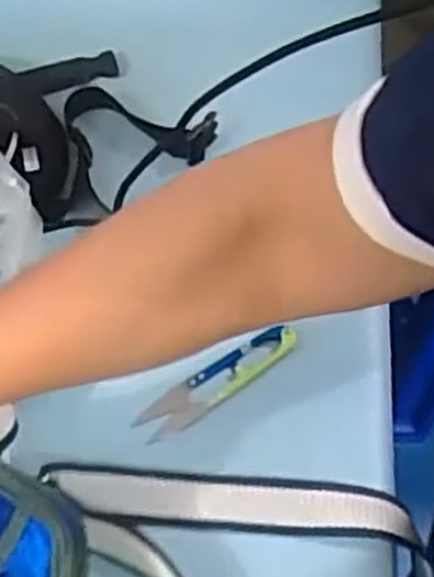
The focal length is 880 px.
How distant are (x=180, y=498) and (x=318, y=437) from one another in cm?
9.6

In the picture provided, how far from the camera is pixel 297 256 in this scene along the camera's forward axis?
36.2cm

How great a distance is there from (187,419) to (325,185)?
0.265 meters

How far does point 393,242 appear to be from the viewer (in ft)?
1.067

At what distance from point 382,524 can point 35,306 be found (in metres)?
0.271

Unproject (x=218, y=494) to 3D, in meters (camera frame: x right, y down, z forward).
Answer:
(0.000, 0.122, 0.544)

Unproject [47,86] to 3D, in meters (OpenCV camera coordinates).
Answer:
(-0.144, -0.172, 0.726)

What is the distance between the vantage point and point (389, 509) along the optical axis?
0.542 m

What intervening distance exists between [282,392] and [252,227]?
0.246 m

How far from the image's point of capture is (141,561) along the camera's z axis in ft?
1.675

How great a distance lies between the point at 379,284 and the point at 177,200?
0.297ft

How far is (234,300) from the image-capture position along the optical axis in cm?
37.3

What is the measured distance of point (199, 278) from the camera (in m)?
0.364

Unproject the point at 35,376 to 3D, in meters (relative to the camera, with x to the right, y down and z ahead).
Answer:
(-0.078, 0.038, 0.379)

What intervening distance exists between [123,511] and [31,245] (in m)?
0.178

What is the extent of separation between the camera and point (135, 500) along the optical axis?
0.541 metres

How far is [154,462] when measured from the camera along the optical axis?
560mm

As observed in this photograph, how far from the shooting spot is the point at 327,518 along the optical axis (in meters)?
0.538
